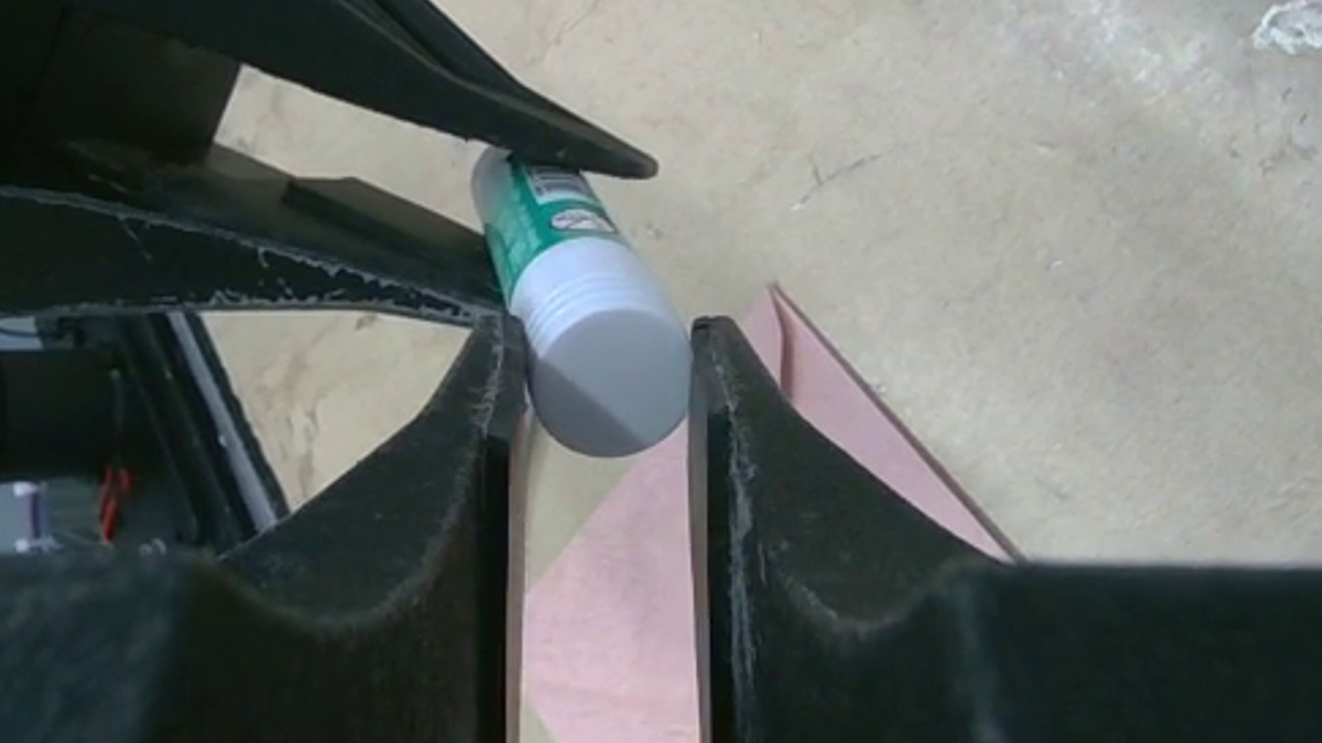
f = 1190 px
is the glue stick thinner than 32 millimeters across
Yep
